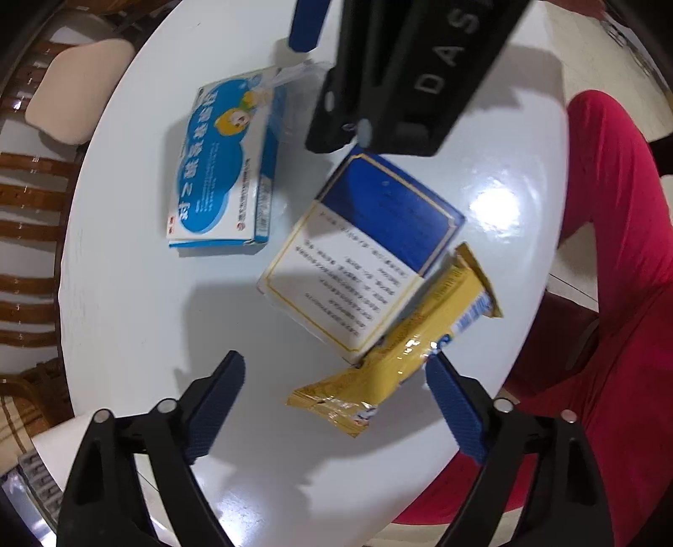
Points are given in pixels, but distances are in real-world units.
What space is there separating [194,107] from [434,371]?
198 millimetres

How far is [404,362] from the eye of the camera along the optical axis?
90 mm

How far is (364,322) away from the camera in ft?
0.365

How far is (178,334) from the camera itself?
0.156 meters

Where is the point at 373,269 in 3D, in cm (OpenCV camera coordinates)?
(1.7, -0.6, 10.8)

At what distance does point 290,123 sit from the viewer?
13.1 centimetres

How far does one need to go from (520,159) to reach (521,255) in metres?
0.058

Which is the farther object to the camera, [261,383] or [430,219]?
[261,383]

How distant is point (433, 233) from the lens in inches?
4.02

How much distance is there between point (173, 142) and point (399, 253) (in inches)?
7.11

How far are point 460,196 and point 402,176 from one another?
0.132 feet

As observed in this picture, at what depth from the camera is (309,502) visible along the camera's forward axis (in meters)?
0.152

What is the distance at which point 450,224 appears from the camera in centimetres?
10.1

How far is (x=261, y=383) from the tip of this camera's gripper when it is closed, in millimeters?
55

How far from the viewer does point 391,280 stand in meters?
0.107

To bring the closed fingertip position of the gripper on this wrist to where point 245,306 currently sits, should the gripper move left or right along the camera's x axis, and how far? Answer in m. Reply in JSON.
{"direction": "left", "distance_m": 0.052}

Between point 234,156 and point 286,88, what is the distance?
0.186 feet

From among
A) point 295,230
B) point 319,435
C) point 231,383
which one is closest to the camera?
point 231,383

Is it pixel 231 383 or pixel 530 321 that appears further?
pixel 530 321

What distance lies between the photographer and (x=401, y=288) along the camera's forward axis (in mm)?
107

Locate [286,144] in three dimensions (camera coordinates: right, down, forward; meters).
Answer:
(-0.027, -0.080, 0.132)

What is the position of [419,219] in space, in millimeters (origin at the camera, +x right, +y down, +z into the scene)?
(36, -27, 103)

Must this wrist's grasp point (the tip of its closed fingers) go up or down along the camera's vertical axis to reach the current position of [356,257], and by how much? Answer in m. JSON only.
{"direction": "up", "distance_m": 0.046}

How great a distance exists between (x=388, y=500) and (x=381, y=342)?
14.5cm

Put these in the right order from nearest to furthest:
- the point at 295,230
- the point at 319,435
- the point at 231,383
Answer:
1. the point at 231,383
2. the point at 295,230
3. the point at 319,435

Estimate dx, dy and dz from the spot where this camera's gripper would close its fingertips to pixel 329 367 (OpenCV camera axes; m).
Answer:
(-0.003, 0.012, 0.008)

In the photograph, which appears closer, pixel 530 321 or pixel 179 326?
pixel 530 321
